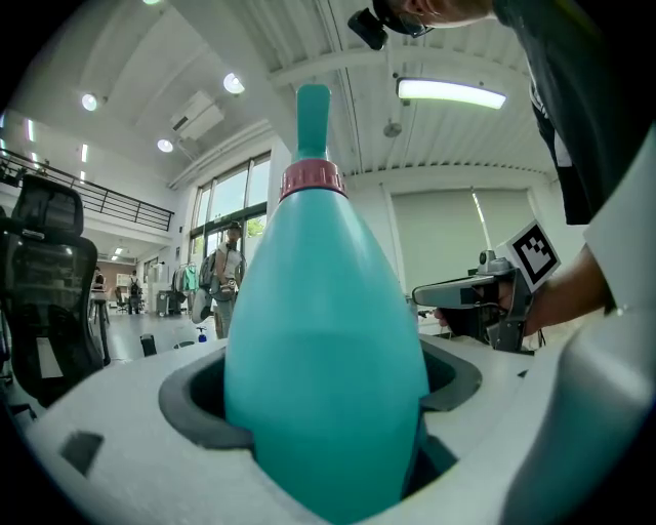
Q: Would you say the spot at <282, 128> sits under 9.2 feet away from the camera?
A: yes
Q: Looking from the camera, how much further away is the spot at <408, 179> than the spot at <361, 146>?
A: My estimate is 1.5 feet.
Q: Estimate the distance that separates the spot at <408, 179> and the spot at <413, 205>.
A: roughly 1.5 feet
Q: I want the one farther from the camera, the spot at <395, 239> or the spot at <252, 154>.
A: The spot at <252, 154> is the more distant one.
